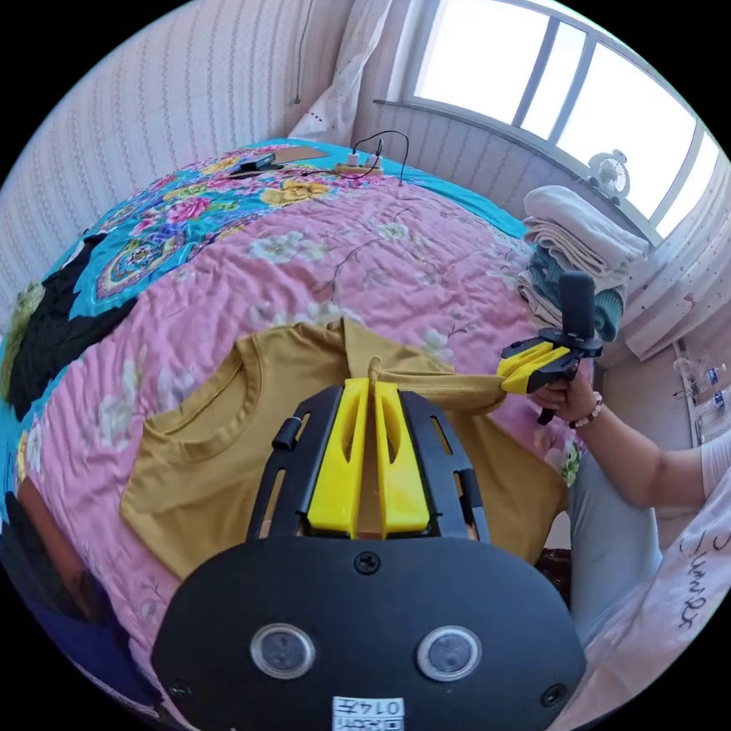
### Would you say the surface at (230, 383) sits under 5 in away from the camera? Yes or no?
No.

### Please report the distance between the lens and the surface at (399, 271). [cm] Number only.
48.7

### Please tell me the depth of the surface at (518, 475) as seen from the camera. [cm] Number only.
29.0

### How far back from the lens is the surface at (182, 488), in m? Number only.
0.233

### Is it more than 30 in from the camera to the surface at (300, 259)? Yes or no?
No.

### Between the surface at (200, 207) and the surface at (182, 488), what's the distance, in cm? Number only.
87.4

